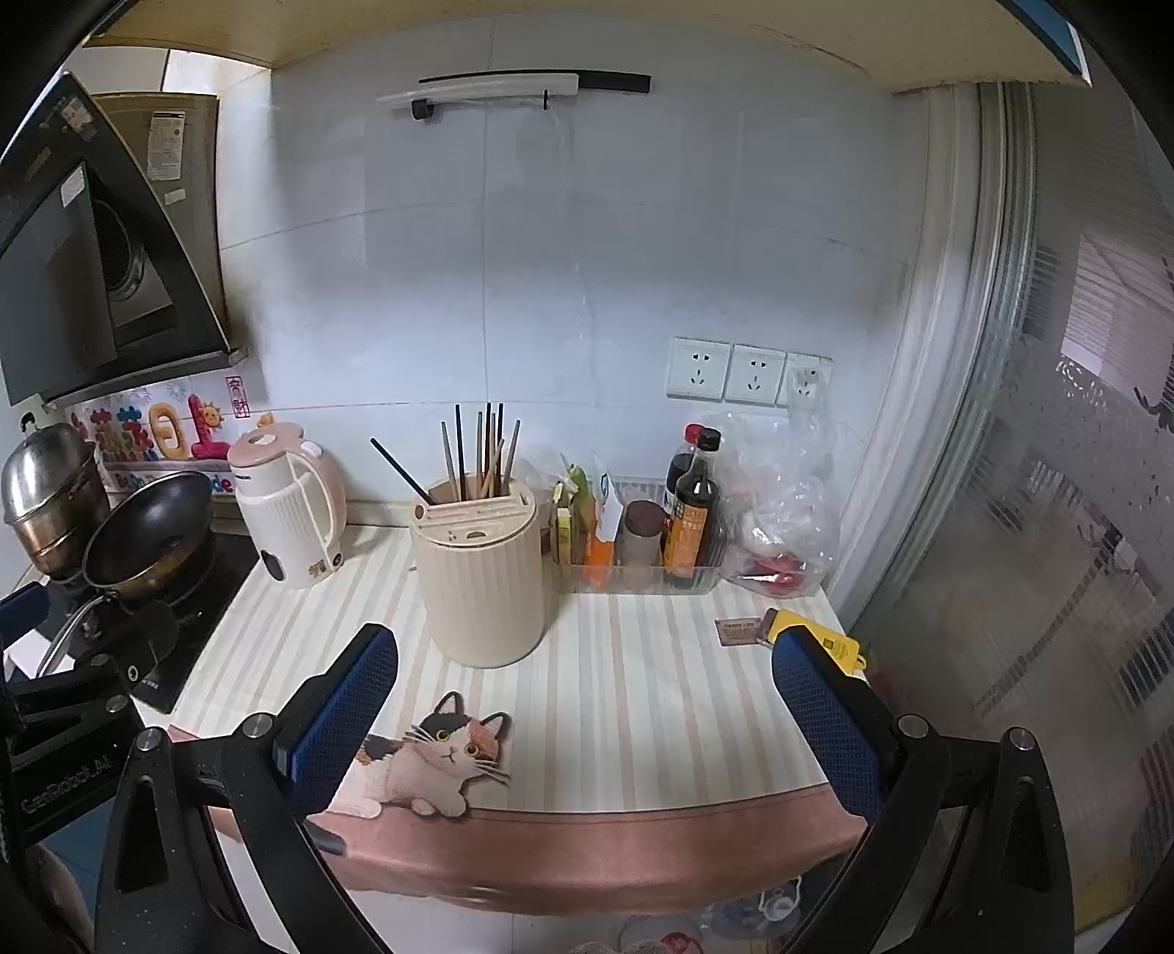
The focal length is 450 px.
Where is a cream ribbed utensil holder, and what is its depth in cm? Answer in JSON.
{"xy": [482, 578], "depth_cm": 46.8}
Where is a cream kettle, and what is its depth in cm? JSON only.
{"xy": [290, 507], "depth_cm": 52.8}
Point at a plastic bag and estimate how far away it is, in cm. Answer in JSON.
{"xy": [786, 514], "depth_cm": 65.6}
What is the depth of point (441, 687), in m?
0.524
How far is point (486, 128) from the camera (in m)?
0.419
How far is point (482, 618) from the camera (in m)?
0.500
